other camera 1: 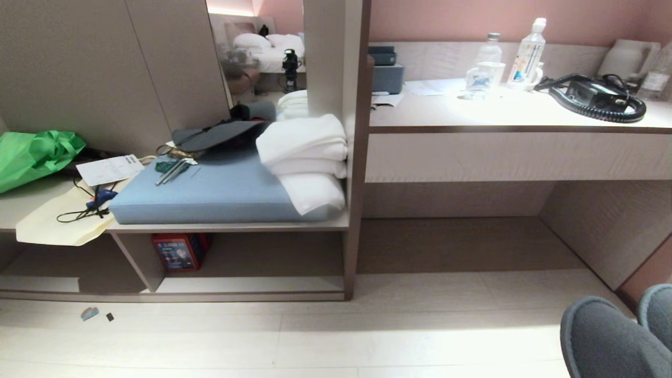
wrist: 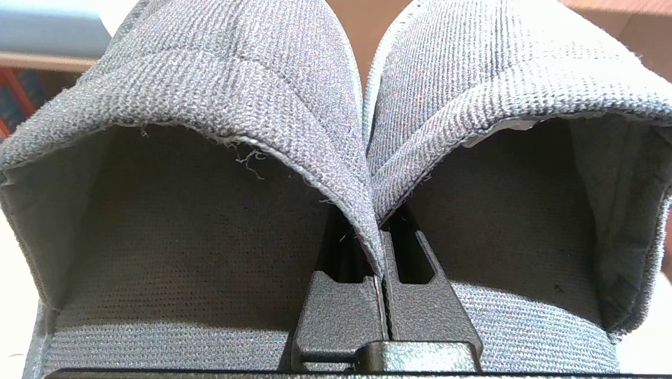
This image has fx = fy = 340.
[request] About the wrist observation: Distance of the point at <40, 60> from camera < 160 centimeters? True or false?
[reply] True.
